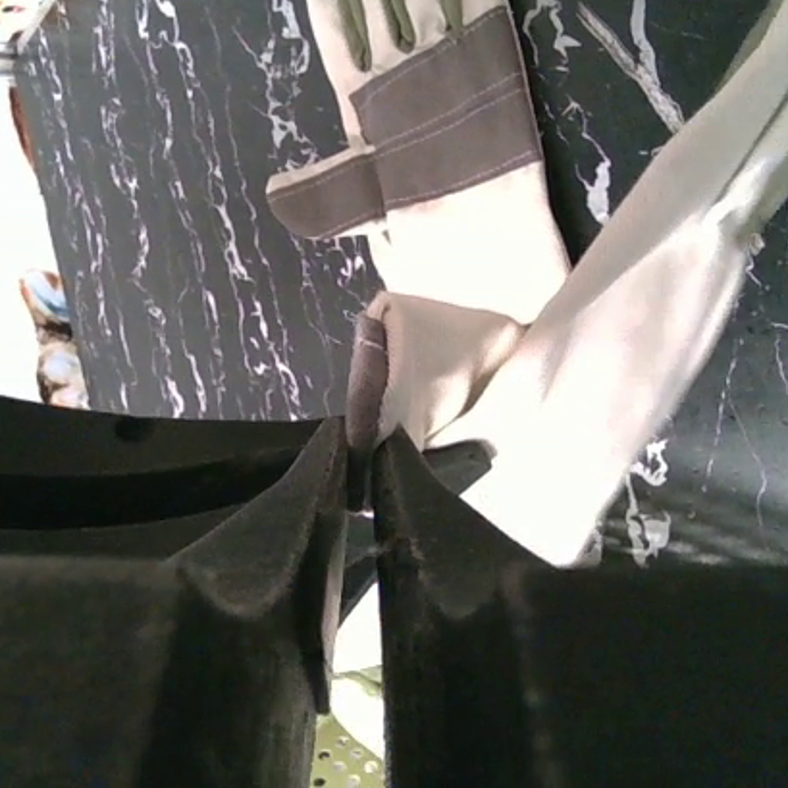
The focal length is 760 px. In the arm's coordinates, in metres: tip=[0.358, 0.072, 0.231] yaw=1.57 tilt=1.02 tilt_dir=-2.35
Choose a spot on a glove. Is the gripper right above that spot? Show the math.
Glove: at (438, 176)
Where the gripper would land: (528, 385)
Offset right in the image ≈ -0.178 m
Offset up in the image ≈ 0.045 m
Image right, in the arm's axes = (cos(yaw), sin(yaw)) = (cos(1.57), sin(1.57)) = (0.001, 1.000)
Image up, in the arm's axes = (-sin(yaw), cos(yaw)) = (-1.000, 0.001)
Move = offset right * image right + offset up * image up = -0.178 * (0.001, 1.000) + 0.045 * (-1.000, 0.001) = (-0.045, -0.178) m
Target = tip + move = (0.358, 0.072) + (-0.045, -0.178) = (0.313, -0.106) m
Distance to move = sqrt((-0.045)^2 + (-0.178)^2) = 0.184 m
Lined up (within 0.02 m)? 0.184 >= 0.02, so no
